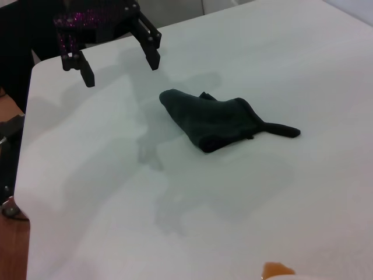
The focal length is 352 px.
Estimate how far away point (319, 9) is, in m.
0.669
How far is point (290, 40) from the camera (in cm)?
59.8
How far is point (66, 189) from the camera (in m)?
0.420
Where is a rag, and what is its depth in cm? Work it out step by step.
Location: (216, 119)
Opposite edges: (172, 117), (295, 137)
Size in the image = sqrt((295 - 172)^2 + (137 - 117)^2) = 125 px
Actual size ≈ 15.9 cm
Depth = focal length * actual size / size in the image = 352 * 15.9 / 125 = 44.8 cm
